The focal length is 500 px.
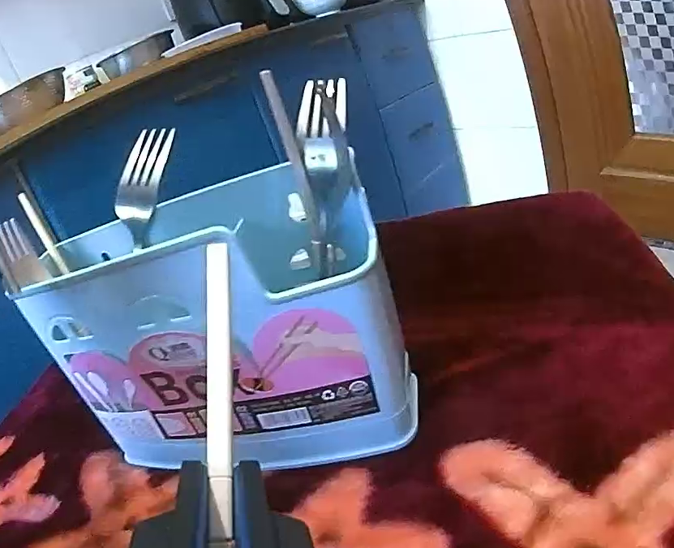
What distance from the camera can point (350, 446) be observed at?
0.251 metres

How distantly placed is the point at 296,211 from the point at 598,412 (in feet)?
0.619

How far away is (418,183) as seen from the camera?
1.419 meters

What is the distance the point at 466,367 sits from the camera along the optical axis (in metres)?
0.290

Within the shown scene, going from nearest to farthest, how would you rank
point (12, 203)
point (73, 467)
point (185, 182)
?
point (73, 467)
point (12, 203)
point (185, 182)

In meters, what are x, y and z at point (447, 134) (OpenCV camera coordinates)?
(0.367, -0.448, 1.537)

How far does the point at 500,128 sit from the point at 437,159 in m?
0.243

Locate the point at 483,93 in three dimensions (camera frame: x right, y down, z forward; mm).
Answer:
(480, -565, 1451)

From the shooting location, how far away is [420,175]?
1420mm

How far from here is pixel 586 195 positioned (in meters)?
0.446

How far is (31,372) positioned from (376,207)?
89.9 centimetres

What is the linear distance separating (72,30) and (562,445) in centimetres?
138.9

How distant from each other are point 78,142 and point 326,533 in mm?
688

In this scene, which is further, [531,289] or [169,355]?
[531,289]

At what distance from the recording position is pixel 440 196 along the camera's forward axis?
4.990ft

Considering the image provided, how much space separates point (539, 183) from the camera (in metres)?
1.507

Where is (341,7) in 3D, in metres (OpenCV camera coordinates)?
(0.051, -0.697, 1.179)

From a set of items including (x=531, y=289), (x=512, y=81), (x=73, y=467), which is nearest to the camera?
(x=73, y=467)

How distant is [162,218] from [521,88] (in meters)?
1.400

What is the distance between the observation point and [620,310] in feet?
0.960

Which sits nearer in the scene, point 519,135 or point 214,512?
point 214,512

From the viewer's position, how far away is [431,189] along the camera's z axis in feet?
4.845

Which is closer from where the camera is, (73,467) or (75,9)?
(73,467)
